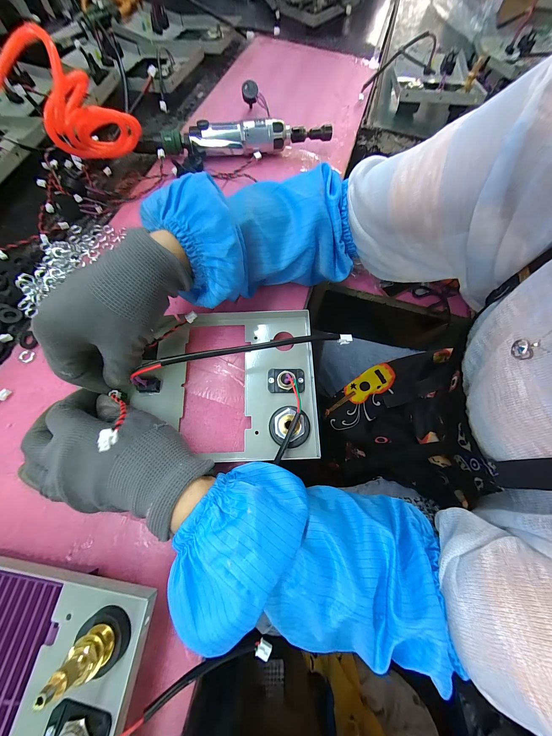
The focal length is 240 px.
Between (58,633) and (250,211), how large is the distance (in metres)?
0.345

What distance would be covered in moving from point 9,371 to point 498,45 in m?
1.191

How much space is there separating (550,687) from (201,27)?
0.983m

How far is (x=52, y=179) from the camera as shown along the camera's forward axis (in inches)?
13.16

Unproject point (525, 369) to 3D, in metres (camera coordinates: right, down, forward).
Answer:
(0.176, 0.001, 0.171)

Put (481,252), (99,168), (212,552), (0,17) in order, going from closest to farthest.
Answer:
1. (212,552)
2. (481,252)
3. (99,168)
4. (0,17)

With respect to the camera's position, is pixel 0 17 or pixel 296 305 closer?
pixel 296 305

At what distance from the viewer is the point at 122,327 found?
173 millimetres

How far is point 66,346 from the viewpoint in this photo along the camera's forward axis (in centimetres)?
17.0

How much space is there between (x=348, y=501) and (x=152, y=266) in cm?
25.0

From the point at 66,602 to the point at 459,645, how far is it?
0.266 meters

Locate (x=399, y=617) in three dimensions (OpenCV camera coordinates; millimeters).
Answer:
(81, 164, 160)

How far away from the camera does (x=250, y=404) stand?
241 mm

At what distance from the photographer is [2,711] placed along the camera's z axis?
0.503ft

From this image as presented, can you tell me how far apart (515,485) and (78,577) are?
32.2 cm

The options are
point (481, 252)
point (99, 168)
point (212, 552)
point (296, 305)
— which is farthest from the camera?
point (99, 168)

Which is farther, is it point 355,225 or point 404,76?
point 404,76

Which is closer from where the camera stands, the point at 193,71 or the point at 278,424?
the point at 278,424

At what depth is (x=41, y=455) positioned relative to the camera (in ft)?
0.596

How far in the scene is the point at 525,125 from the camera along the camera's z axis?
150 mm

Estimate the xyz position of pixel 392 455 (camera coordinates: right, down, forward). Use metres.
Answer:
(0.185, 0.139, 0.383)

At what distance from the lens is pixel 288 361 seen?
0.825 ft

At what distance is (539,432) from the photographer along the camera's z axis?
0.157 metres
